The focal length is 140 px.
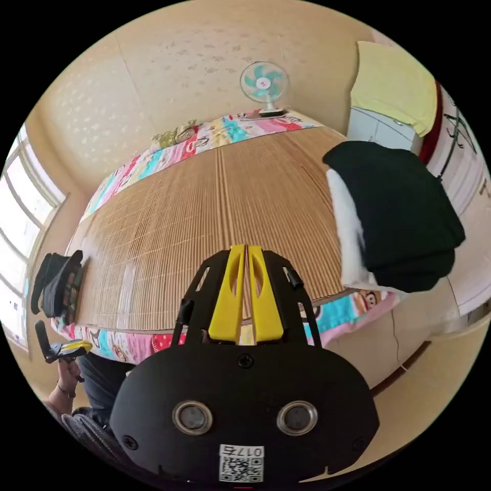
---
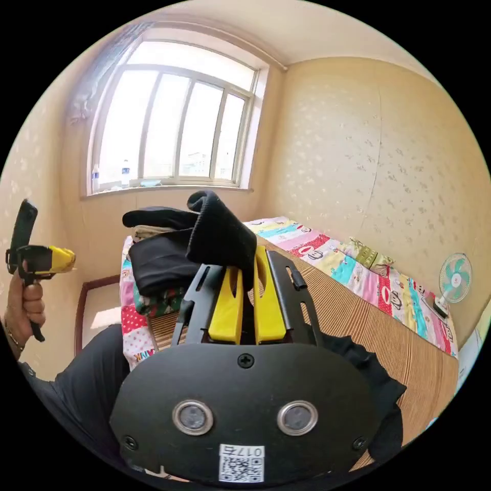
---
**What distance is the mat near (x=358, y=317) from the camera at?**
The mat near (x=358, y=317) sits about 0.541 metres away.

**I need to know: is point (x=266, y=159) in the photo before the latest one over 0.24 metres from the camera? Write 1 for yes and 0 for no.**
1

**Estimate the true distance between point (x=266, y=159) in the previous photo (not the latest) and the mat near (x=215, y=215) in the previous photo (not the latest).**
roughly 0.376 metres

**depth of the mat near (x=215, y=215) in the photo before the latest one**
That's 0.465 metres.

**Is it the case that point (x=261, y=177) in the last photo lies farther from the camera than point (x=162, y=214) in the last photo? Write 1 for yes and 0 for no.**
1

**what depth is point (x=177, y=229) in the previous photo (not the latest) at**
Approximately 0.472 metres.

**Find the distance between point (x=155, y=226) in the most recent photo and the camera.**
I'd say 0.599 metres.

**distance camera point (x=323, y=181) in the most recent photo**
Roughly 1.469 metres.

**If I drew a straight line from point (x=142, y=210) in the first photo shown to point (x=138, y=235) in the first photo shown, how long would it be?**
roughly 0.181 metres

